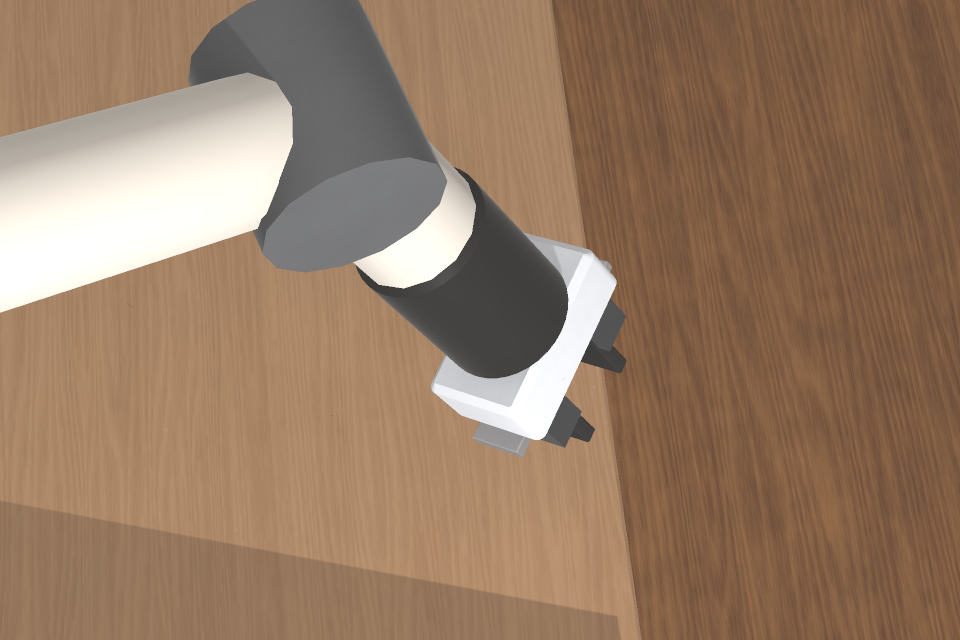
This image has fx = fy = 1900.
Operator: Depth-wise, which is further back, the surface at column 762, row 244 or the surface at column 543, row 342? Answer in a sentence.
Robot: It would be the surface at column 762, row 244.
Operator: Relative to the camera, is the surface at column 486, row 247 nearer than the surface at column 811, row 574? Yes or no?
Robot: Yes
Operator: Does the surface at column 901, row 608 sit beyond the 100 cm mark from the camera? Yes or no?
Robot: Yes
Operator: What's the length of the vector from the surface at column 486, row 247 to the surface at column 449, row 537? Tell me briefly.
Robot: About 44 cm, straight-line.
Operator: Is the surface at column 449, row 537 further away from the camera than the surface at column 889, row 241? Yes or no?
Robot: No
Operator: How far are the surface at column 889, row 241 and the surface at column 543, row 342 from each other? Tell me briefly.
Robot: 120 cm or so.
